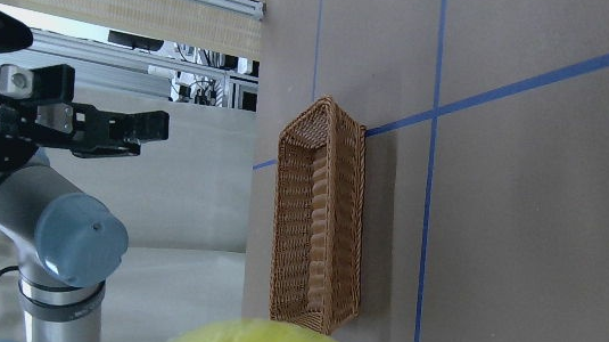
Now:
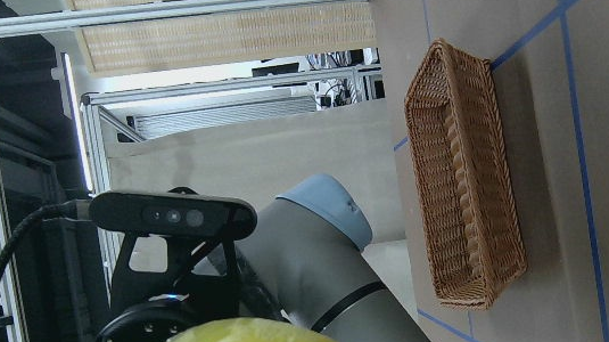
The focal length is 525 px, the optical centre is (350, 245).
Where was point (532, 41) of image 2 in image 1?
[405, 128]
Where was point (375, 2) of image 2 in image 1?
[266, 25]
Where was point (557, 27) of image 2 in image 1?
[428, 126]
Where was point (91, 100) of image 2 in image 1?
out of view
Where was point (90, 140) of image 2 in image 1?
out of view
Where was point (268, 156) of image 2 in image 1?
hidden
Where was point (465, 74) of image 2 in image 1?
[343, 134]
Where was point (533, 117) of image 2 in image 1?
[392, 190]
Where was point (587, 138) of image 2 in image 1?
[432, 223]
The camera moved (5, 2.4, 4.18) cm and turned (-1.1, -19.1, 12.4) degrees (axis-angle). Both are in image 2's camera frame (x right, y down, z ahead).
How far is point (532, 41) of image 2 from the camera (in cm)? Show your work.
Match in image 1: (405, 128)
Lens distortion: small
Corrected for the turn = (405, 128) rotated by (1.1, 19.1, -12.4) degrees = (563, 76)
Parallax in y = 76 − 41 = 35 px
Pixels from centre = 76 − 245 = -169 px
Depth = (focal length × move down − pixels from centre × move ahead) ÷ parallax = (525 × 2.4 − (-169) × 4.18) ÷ 35 = (1260 − (-706.42)) ÷ 35 = 1966.42 ÷ 35 = 56.2 cm
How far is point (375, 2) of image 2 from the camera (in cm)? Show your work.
Match in image 1: (266, 25)
Lens distortion: small
Corrected for the turn = (266, 25) rotated by (1.1, 19.1, -12.4) degrees = (395, 20)
Parallax in x = 395 − 375 = 20 px
Pixels from centre = 395 − 350 = 45 px
Depth = (focal length × move right − pixels from centre × move ahead) ÷ parallax = (525 × 5 − 45 × 4.18) ÷ 20 = (2625 − 188.1) ÷ 20 = 2436.9 ÷ 20 = 121.8 cm
